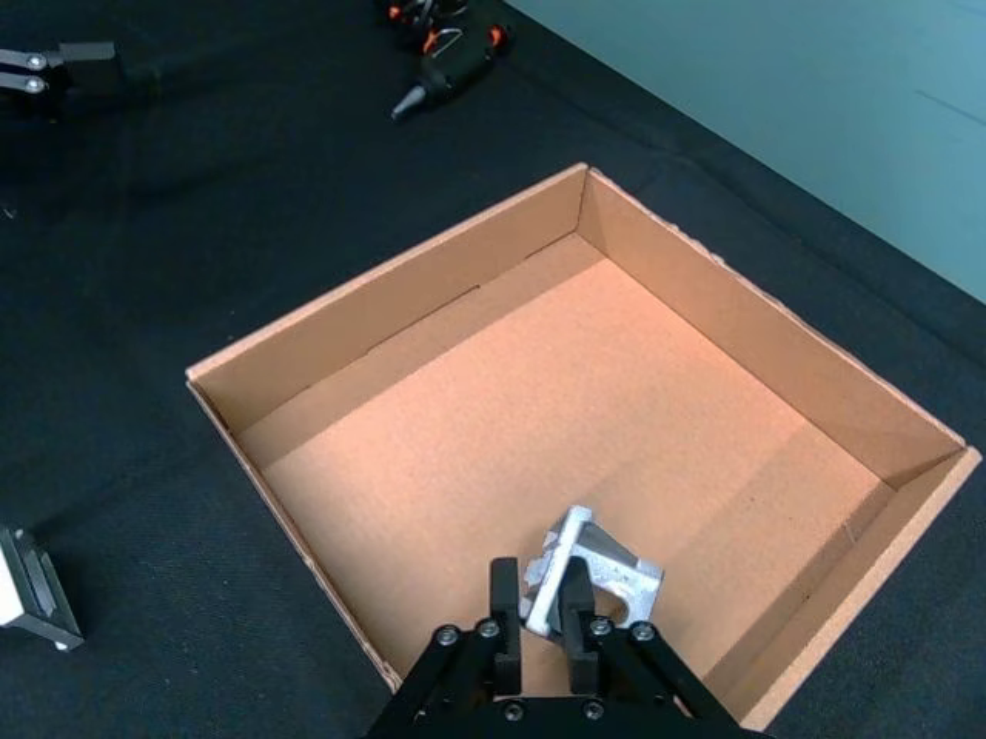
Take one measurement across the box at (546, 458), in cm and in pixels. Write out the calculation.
Actual size ≈ 20.4 cm
Opposite edges: (334, 290), (811, 669)
Size in the image = sqrt((811 - 334)^2 + (669 - 290)^2) = 609 px
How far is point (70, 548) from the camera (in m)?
0.216
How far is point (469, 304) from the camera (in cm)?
28.9
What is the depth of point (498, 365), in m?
0.269
